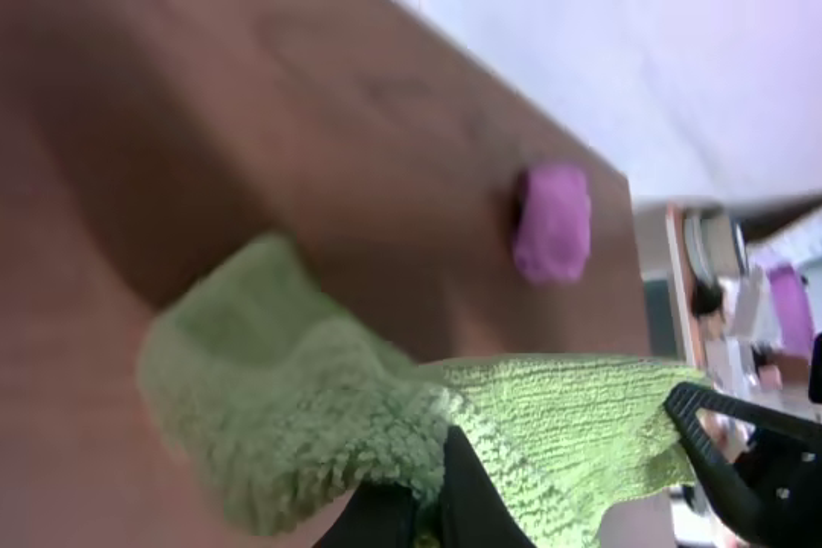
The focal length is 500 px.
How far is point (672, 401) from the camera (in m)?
0.245
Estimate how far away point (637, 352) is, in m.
0.838
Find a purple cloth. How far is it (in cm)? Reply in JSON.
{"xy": [551, 241], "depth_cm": 54.4}
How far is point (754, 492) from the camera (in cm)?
23.0
